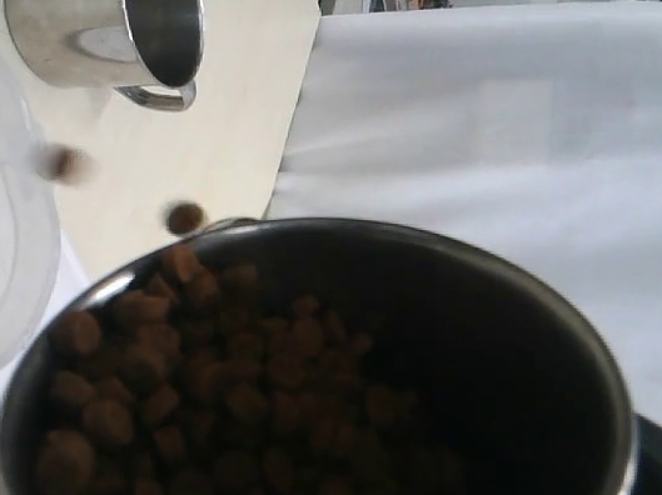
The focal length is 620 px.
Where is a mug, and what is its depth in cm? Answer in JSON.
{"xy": [127, 40], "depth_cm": 32.2}
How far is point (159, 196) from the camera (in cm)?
49.6
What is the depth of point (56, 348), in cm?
9.6
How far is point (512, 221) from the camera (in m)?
0.612
